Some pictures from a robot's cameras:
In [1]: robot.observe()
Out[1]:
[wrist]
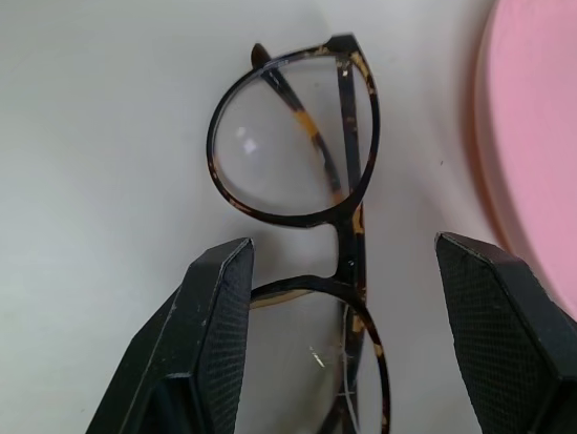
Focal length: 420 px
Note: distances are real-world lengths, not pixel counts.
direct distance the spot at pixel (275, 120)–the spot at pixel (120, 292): 7 cm
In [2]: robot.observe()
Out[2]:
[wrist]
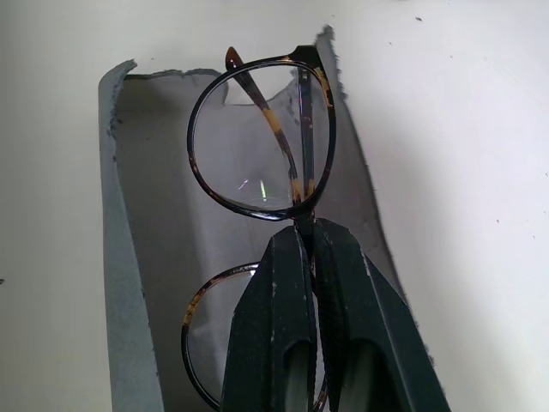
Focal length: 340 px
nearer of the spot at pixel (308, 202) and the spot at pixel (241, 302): The spot at pixel (241, 302)
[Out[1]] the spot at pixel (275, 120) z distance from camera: 13 cm
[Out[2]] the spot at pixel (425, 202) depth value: 18 cm
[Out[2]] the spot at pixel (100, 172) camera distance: 14 cm
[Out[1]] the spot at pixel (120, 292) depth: 11 cm
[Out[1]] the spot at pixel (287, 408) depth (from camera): 11 cm
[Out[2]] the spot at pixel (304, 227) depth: 9 cm
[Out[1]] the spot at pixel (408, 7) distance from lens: 16 cm
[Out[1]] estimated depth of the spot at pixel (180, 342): 6 cm
